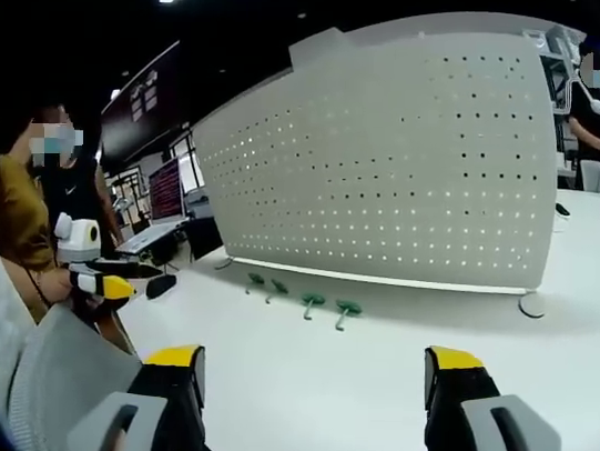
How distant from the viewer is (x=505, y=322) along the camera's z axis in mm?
198

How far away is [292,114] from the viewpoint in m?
0.36

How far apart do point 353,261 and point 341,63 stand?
12.72 inches

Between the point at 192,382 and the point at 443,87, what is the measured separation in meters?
0.35

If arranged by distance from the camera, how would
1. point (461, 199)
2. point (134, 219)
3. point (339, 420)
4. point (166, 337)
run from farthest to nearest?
1. point (134, 219)
2. point (166, 337)
3. point (461, 199)
4. point (339, 420)

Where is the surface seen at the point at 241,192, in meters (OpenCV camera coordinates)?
(-0.129, -0.073, 0.504)

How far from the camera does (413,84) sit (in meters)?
0.24

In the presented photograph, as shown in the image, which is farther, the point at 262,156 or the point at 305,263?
the point at 305,263

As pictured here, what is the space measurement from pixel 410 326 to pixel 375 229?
0.511 ft

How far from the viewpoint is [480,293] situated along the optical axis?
268 mm

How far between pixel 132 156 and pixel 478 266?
3.644 feet

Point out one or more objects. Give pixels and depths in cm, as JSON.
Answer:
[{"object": "monitor", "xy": [164, 192], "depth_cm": 86.6}]

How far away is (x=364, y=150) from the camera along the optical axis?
31.5cm

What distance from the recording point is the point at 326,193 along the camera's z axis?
0.38 metres

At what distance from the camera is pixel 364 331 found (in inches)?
11.08

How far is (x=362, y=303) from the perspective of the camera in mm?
339

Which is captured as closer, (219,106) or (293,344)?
(293,344)

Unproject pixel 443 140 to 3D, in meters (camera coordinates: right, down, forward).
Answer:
(0.179, -0.111, 0.245)
